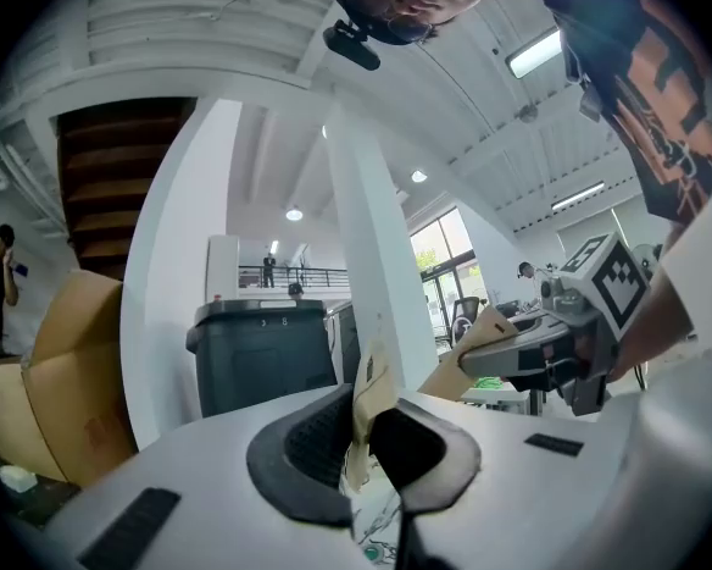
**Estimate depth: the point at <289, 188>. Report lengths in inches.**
Close to 177.5 inches.

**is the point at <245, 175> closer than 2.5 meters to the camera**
Nope.

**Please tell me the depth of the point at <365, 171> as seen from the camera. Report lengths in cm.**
Roughly 77.8 centimeters.

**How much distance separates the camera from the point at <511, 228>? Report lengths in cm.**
I'd say 371.9 centimeters.

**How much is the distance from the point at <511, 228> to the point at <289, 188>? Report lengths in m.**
Looks like 5.830 meters.

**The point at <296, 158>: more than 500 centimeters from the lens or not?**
Nope.

